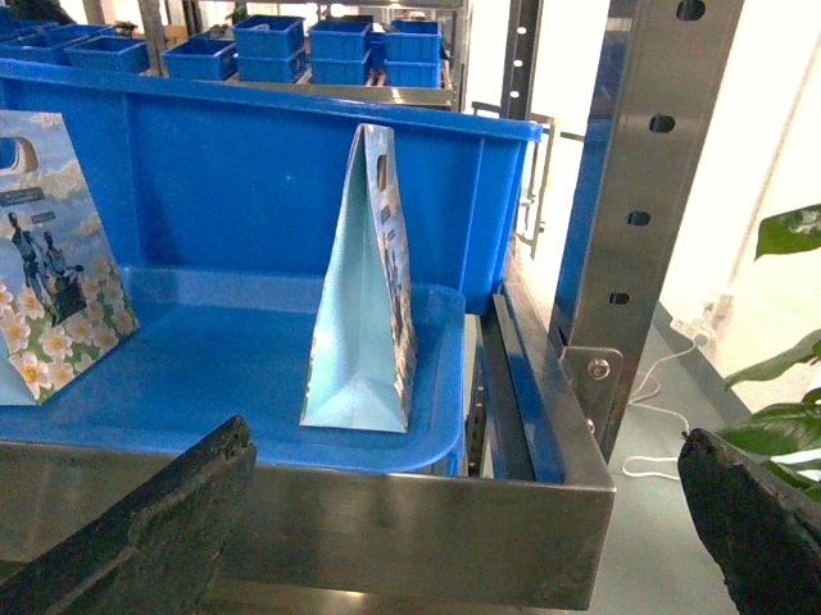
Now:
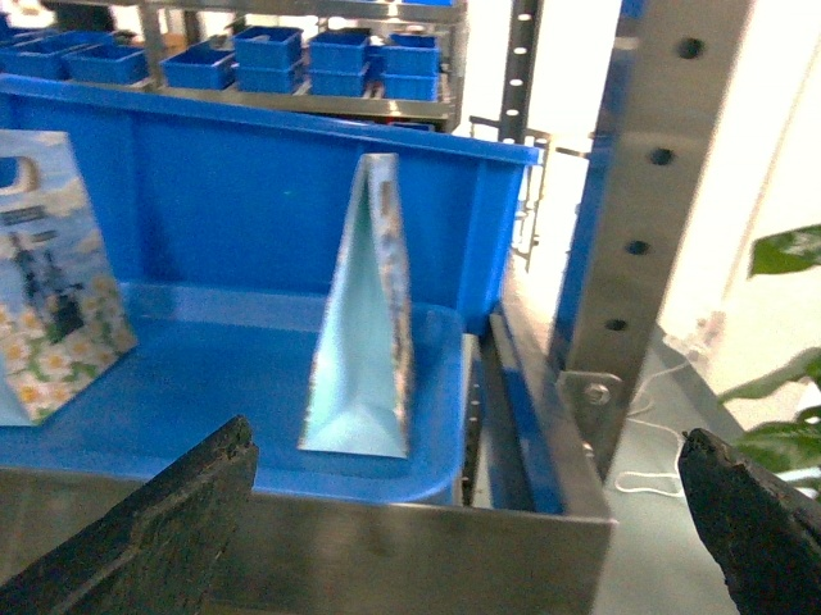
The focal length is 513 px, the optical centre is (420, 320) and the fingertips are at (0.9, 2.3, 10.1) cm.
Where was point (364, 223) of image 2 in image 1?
[361, 198]
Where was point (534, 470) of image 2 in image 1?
[536, 443]
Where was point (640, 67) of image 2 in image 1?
[639, 29]
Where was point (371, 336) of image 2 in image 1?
[370, 312]
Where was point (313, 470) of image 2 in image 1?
[314, 443]
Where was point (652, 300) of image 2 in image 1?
[653, 272]
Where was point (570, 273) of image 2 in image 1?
[571, 249]
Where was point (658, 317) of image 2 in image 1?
[660, 289]
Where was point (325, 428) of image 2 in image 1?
[325, 404]
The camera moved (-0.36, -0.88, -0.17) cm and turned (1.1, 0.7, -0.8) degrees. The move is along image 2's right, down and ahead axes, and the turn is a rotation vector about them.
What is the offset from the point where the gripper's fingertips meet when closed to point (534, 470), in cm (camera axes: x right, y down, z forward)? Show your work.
Match in image 1: (536, 443)
Lens distortion: small, but there's too little parallax to triangulate reliably
Depth ≈ 27.9 cm
Right of the camera = (x - centre x) · depth / focal length = (534 - 420) · 27.9 / 513 = 6.2 cm
Down from the camera = (y - centre y) · depth / focal length = (470 - 320) · 27.9 / 513 = 8.2 cm
Offset = (right, down, depth) - fingertips = (6.2, 8.2, 27.9) - (0.9, 2.3, 10.1) = (5.3, 5.9, 17.8) cm
Between the fingers? no
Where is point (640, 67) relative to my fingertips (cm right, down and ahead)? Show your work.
Match in image 1: (639, 29)
Lens distortion: small
With the camera's turn undone = (639, 29) rotated by (-1.1, -0.7, 0.8) degrees = (633, 46)
Disparity in y = 46 - 67 = -21 px
Pixels from centre = 46 - 320 = -274 px
Depth = (focal length · move down - pixels from centre · move ahead) / disparity = (513 · (-0.88) - (-274) · (-0.17)) / (-21) = (-451.44 - 46.58) / (-21) = -498.02 / (-21) = 23.7 cm
Right of the camera ≈ 10.3 cm
Down from the camera ≈ -11.9 cm
Offset = (right, down, depth) - fingertips = (10.3, -11.9, 23.7) - (0.9, 2.3, 10.1) = (9.4, -14.2, 13.6) cm
Between the fingers? no
